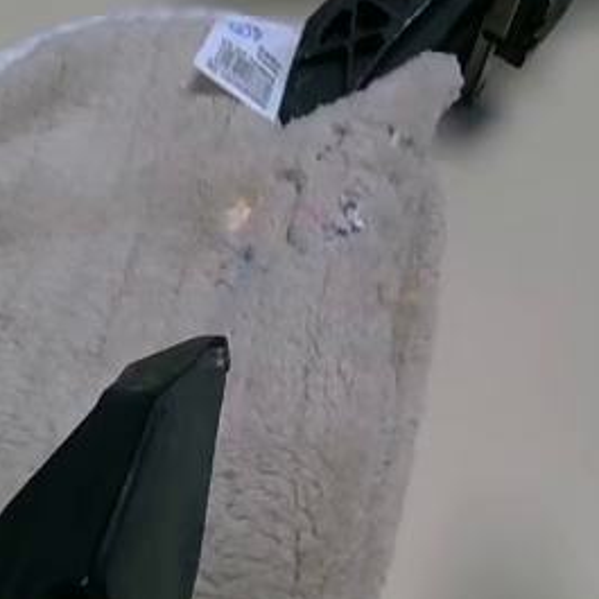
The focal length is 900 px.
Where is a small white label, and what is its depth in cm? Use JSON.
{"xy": [247, 53], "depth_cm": 23.6}
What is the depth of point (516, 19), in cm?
26.6
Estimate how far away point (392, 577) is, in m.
0.191
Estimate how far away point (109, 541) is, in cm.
7.7
